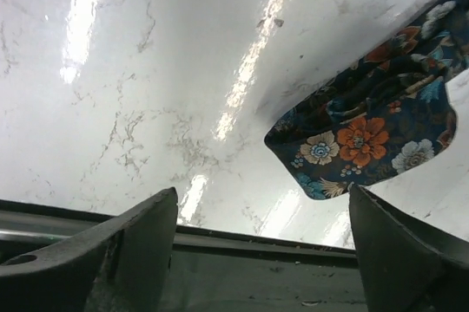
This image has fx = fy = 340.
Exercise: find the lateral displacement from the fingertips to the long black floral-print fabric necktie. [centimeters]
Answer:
Right by 6.8 cm
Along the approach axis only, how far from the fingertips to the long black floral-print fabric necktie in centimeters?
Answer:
About 6.0 cm
